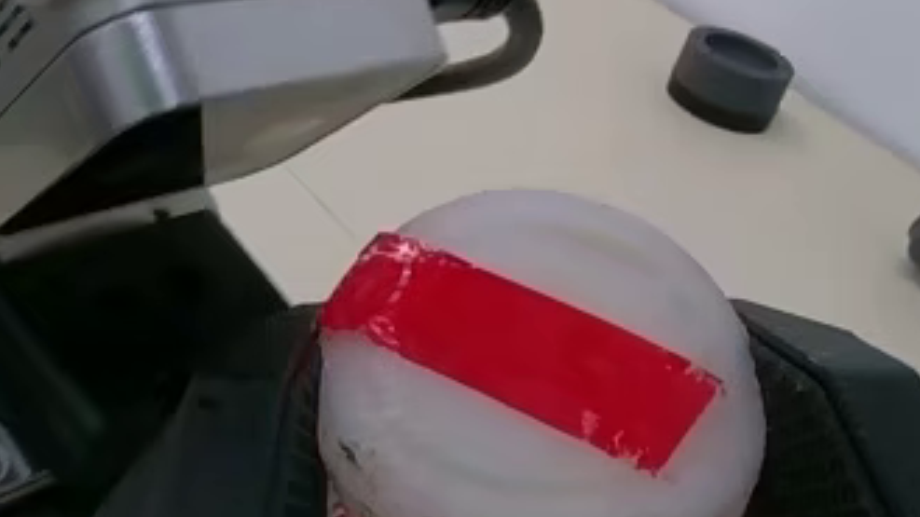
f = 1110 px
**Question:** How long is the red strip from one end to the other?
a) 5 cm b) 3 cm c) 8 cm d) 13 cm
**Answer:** b)

